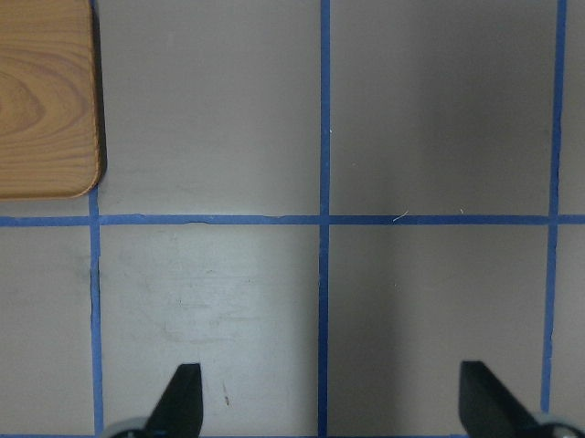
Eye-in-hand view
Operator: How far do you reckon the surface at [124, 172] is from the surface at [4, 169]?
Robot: 125 mm
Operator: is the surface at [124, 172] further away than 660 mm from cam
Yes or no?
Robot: no
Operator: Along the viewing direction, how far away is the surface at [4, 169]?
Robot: 437 mm
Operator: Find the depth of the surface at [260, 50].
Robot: 434 mm
